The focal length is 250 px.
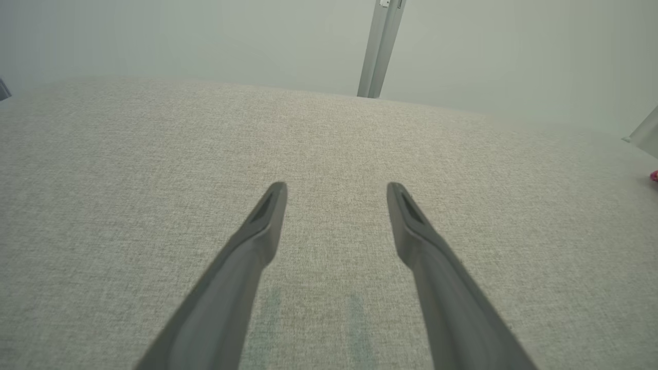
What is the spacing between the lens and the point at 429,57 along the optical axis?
2.165 ft

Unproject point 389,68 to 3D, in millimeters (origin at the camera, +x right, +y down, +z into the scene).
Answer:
(162, -289, 677)

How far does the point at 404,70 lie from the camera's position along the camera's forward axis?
0.68 m

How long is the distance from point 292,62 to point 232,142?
1.564 ft

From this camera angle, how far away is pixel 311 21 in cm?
58.4

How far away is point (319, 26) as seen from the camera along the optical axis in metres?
0.59

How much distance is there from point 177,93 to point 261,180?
0.20 m

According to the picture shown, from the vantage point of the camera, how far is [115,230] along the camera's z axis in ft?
0.52

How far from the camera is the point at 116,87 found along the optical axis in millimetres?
315

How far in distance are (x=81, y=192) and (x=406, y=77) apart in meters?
0.71

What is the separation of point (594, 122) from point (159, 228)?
120.7 cm

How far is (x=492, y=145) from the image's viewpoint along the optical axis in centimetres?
31.2

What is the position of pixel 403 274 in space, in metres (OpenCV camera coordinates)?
(0.048, 0.065, 0.163)

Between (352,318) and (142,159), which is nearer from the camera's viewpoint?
(352,318)

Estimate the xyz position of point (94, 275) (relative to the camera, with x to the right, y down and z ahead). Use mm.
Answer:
(-136, 58, 137)

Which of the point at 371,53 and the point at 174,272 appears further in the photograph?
the point at 371,53

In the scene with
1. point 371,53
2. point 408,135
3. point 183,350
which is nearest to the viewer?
point 183,350

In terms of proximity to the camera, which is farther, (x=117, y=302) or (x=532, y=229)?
(x=532, y=229)

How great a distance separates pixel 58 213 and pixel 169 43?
595mm

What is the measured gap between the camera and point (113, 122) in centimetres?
24.7

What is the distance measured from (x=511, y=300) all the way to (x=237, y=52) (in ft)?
2.29

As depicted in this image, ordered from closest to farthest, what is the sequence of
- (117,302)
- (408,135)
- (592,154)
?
(117,302), (408,135), (592,154)

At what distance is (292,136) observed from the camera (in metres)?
0.26
